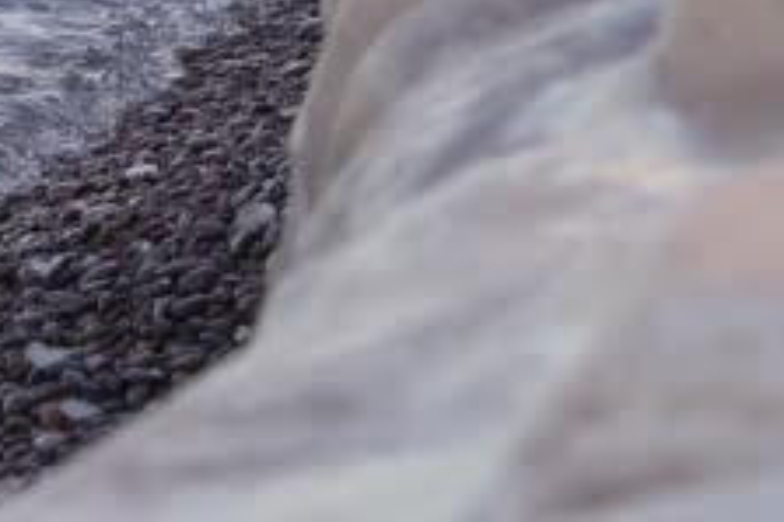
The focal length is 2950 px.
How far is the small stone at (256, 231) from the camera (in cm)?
657.2
